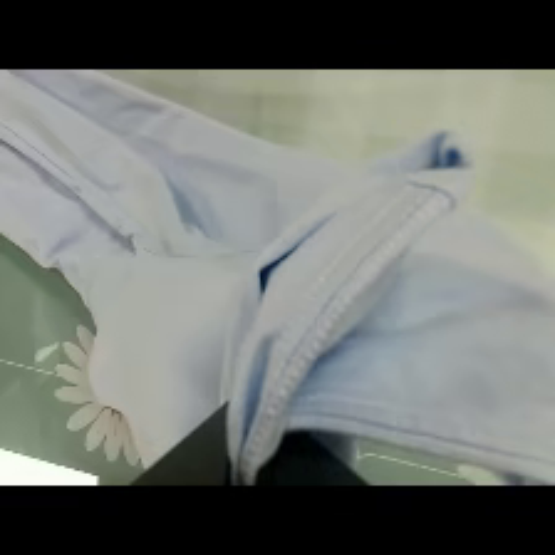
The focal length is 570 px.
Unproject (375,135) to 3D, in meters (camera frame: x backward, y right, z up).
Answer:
(-0.363, 0.086, 0.111)

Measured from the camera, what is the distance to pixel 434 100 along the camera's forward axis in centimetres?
35.1

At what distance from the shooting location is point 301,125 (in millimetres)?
374

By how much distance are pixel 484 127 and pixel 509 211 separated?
0.053 meters

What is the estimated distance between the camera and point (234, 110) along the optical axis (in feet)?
1.268

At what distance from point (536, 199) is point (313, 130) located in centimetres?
14.3

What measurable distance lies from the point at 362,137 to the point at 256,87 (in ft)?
0.259

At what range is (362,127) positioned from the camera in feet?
1.196

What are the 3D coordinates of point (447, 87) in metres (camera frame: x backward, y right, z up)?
(-0.348, 0.126, 0.135)

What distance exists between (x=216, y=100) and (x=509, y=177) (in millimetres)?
195

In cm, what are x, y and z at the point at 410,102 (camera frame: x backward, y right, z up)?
(-35.5, 10.5, 12.8)

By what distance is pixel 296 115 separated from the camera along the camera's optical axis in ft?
1.230

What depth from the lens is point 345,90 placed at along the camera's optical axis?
364mm

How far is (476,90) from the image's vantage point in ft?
1.127

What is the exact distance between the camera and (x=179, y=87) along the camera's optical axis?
396 millimetres

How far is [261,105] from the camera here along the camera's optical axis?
0.381 metres
